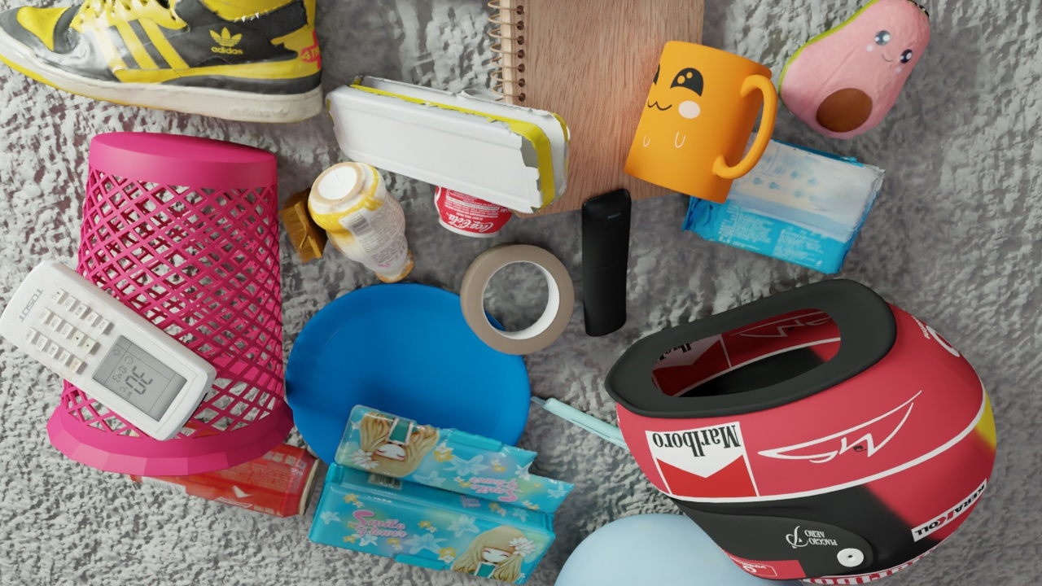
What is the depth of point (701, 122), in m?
0.487
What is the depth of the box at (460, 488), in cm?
70.8
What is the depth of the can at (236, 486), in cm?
70.7
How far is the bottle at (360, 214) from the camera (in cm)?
60.1
